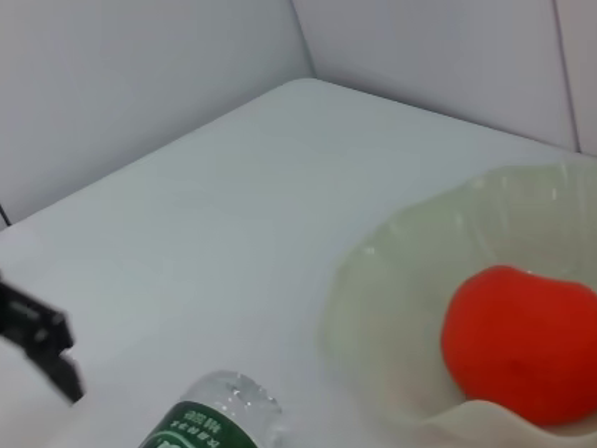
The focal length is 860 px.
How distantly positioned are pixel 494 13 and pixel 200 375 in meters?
0.33

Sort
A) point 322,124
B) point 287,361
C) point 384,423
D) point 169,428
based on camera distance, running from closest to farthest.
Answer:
point 169,428
point 384,423
point 287,361
point 322,124

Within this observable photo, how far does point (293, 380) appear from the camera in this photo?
50.7 centimetres

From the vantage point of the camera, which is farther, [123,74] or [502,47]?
[123,74]

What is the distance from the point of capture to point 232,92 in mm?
906

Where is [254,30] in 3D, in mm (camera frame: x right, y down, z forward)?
(-45, -202, 895)

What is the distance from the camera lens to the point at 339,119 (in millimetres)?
809

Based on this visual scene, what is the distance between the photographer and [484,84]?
0.68 meters

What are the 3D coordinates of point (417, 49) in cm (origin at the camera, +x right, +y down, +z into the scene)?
(10.2, -15.0, 73.7)

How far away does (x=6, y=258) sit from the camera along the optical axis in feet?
2.49

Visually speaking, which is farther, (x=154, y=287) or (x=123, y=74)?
(x=123, y=74)

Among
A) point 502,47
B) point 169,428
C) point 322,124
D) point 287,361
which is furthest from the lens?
point 322,124

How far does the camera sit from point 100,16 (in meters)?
0.81

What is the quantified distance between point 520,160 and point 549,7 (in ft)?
0.39

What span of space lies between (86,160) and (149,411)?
394 millimetres

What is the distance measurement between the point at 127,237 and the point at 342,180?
187 millimetres

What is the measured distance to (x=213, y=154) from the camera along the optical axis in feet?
2.70

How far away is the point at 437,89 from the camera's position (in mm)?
742

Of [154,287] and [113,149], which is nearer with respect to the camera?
[154,287]

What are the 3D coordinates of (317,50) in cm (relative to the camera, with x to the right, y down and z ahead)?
(2.0, -18.2, 89.9)

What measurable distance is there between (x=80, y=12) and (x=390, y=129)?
309 millimetres

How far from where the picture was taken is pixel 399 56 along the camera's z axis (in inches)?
30.22

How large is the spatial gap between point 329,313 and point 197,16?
1.565ft
